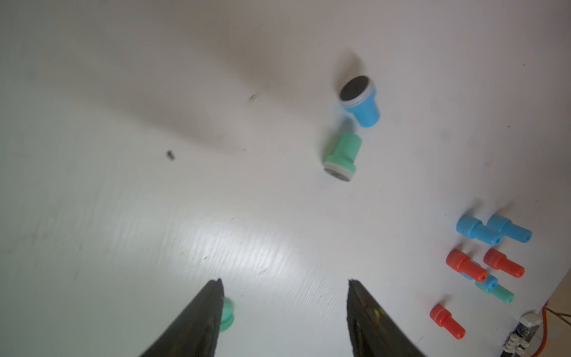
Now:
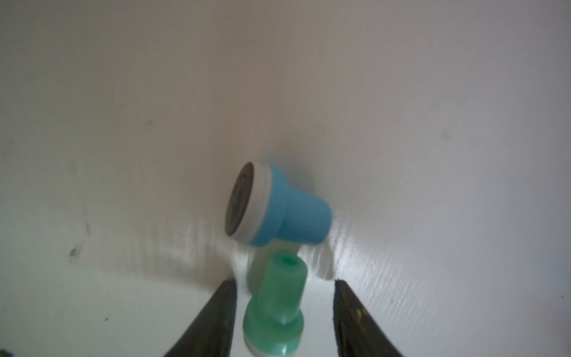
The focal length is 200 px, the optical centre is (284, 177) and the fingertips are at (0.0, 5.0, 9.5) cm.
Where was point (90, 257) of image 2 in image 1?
[259, 103]
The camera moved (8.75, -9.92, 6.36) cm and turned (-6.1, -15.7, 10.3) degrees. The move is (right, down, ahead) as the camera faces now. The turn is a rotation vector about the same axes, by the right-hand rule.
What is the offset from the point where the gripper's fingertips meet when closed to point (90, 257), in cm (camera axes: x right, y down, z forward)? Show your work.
In image 1: (259, 103)
Lens distortion: small
Without the rotation = (259, 103) rotated by (6.1, 15.7, -10.3) degrees = (299, 79)
Shift in x = 299 - 90 = 209 px
Pixels from centre = 299 - 284 = 15 px
Depth = (focal length * move right - pixels from centre * move ahead) / shift = (200 * 8.75 - 15 * 6.36) / 209 = (1750 - 95.4) / 209 = 1654.6 / 209 = 7.9 cm
Right of the camera ~ -7.7 cm
Down from the camera ~ 3.0 cm
Offset = (right, down, depth) - fingertips = (-7.7, 3.0, 7.9) - (0.0, 5.0, 9.5) = (-7.7, -2.0, -1.6) cm
If I closed now, would that point be between the fingertips? no
